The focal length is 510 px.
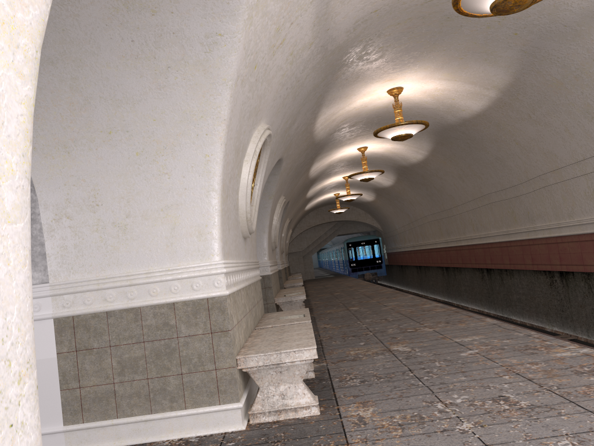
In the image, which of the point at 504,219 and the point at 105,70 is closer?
the point at 105,70

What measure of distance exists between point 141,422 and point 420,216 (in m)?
17.0

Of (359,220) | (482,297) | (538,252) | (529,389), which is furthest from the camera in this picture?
(359,220)

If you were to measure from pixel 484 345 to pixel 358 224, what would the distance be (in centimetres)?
2549

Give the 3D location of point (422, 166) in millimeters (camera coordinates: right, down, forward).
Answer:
(3671, -1644, 15107)

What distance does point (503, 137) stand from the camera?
10.2m

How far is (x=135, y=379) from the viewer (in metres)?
3.76

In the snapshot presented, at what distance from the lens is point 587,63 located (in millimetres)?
6832

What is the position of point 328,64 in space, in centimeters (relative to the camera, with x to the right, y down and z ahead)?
(40, -200, 650)

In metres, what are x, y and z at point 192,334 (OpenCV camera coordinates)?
(-0.77, 0.82, 3.78)

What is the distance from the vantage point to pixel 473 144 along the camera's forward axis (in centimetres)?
1141

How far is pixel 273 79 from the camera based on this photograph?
4.88m

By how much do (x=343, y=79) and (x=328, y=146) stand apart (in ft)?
15.1

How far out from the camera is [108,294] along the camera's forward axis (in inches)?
150

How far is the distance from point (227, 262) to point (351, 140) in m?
9.41

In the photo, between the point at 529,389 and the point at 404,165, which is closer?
the point at 529,389

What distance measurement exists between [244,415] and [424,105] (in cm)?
808

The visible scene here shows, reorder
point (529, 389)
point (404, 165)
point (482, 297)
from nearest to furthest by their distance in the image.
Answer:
point (529, 389) < point (482, 297) < point (404, 165)

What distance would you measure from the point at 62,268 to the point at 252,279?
2.51 m

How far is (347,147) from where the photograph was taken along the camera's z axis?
13563mm

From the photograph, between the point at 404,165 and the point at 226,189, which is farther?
the point at 404,165

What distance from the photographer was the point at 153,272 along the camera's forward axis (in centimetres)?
380

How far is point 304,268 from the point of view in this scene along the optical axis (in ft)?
101
